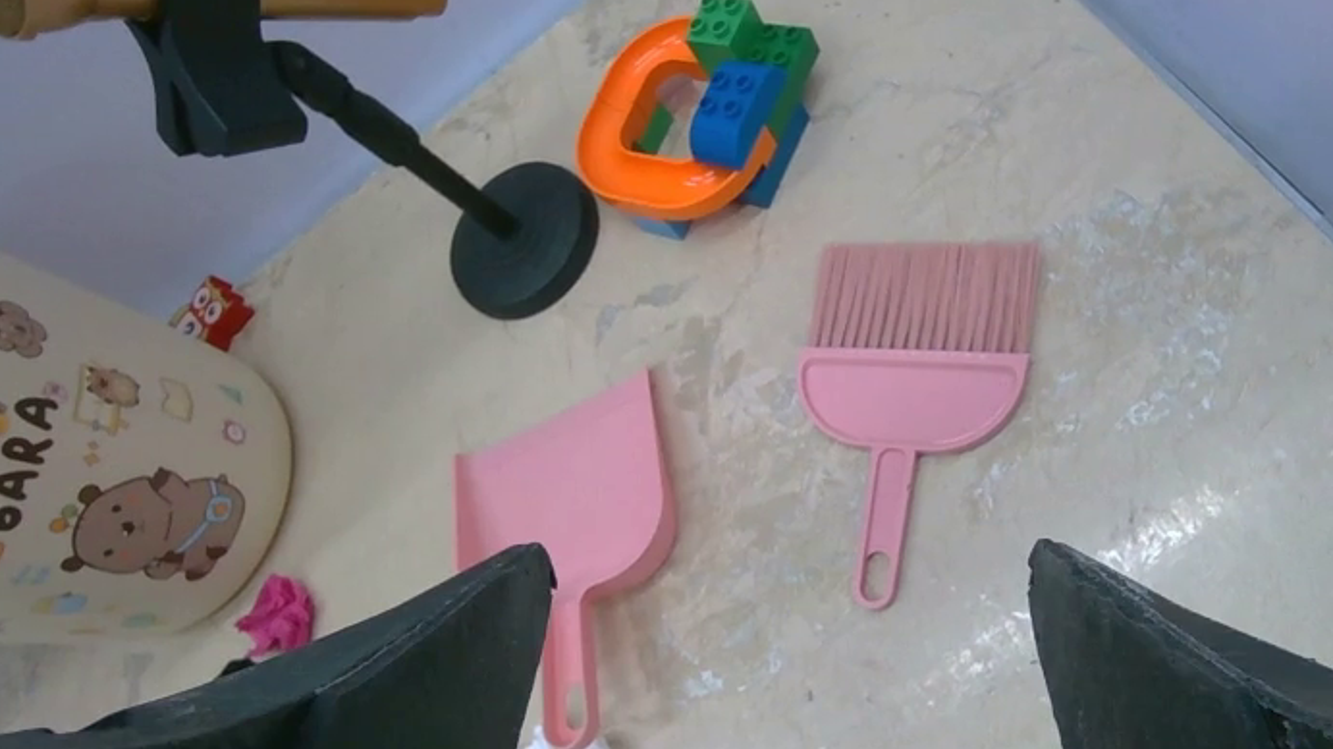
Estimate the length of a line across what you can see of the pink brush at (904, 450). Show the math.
True span ≈ 19.2 cm
Opposite edges: (887, 606), (927, 244)
Span in pixels = √((927 - 887)² + (606 - 244)²) = 364 px
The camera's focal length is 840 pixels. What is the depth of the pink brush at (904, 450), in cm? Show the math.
Distance = focal length × true span / span in pixels = 840 × 19.2 / 364 = 44.3 cm
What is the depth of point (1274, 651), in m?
0.099
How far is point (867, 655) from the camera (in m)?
0.404
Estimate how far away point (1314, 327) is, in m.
0.372
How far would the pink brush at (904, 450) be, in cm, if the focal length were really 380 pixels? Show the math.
Distance = focal length × true span / span in pixels = 380 × 19.2 / 364 = 20.0 cm
